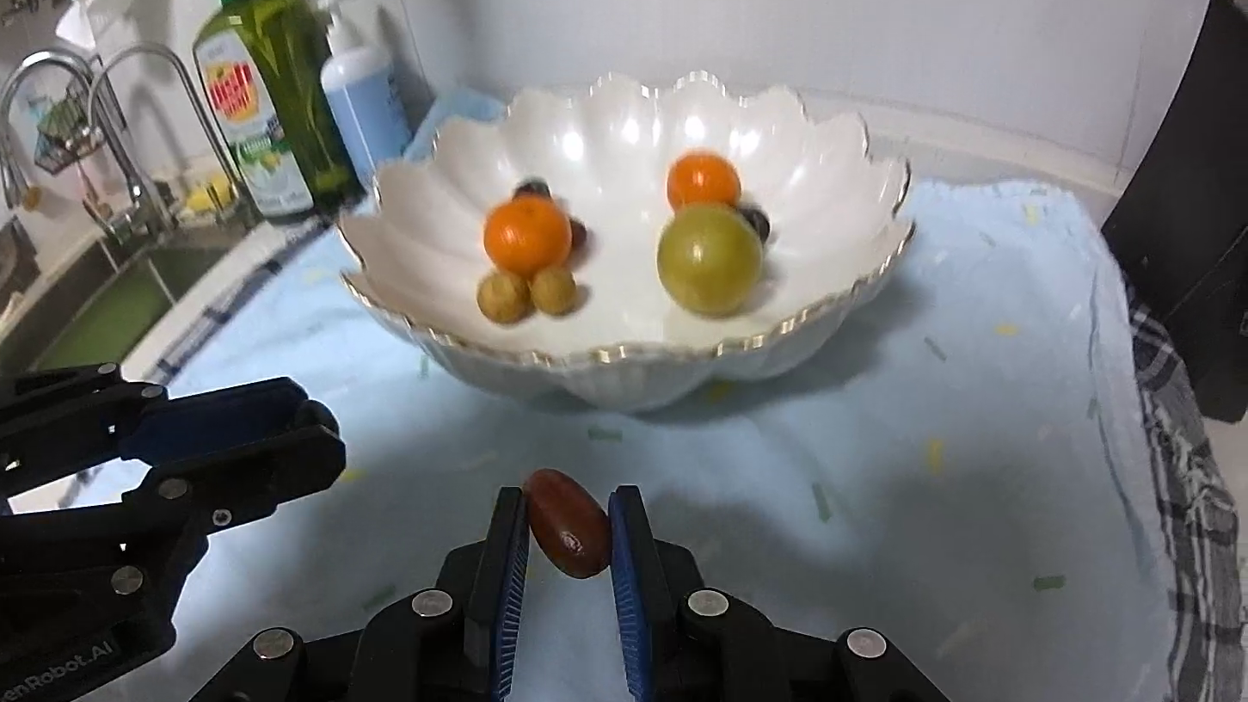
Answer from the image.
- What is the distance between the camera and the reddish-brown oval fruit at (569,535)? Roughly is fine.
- 11 cm
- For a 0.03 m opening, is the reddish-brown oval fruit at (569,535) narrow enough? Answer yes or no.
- Yes
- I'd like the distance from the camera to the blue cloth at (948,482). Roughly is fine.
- 16 cm
